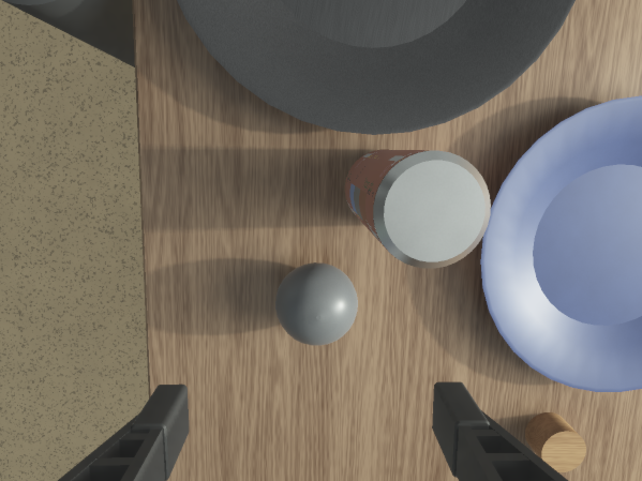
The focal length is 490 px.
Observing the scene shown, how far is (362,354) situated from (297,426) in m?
0.08

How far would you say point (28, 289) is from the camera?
49.15 inches

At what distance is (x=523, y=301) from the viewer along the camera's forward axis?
1.169ft

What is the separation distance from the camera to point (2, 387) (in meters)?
1.29

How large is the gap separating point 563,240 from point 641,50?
0.14 metres

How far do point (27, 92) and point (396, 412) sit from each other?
1.19 metres

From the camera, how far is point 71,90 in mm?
1166

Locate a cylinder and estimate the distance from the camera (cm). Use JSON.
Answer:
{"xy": [555, 441], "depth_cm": 36.1}

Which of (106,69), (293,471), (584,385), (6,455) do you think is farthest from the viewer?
(6,455)

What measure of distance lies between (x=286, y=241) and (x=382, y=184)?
0.481 feet

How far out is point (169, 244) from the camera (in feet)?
1.14

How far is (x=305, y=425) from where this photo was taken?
377mm

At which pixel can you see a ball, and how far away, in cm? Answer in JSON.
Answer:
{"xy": [316, 303], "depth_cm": 30.3}

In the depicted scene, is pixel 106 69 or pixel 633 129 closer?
pixel 633 129

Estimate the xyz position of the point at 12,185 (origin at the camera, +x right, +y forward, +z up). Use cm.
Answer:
(-75.4, 119.9, 13.3)

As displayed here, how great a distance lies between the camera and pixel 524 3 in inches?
12.37

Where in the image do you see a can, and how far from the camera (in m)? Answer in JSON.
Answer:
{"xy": [420, 204], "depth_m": 0.214}

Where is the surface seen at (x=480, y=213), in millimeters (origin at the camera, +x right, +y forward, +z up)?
(70, 216, 12)

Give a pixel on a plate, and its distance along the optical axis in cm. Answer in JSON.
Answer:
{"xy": [584, 250], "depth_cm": 35.9}

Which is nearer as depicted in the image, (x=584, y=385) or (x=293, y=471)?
(x=584, y=385)

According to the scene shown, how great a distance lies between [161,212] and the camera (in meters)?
0.34
